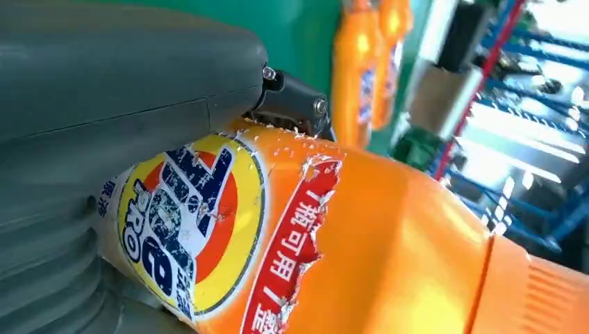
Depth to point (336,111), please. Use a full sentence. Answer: Measured from the camera, point (336,111) is 542 mm away.
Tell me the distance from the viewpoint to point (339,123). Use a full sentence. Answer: Point (339,123) sits 550 mm from the camera.
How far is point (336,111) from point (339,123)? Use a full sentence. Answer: The actual distance between point (336,111) and point (339,123) is close to 23 mm.
